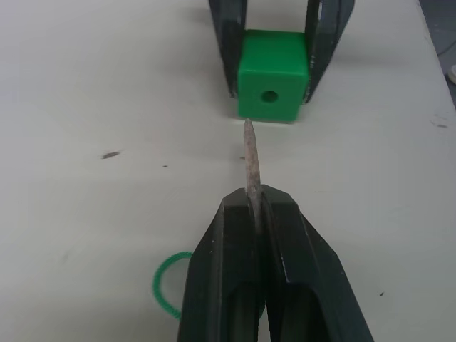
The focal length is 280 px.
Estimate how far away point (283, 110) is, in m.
0.125
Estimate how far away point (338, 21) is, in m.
0.109
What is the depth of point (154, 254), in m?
0.101
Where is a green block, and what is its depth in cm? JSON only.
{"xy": [273, 74], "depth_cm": 11.2}
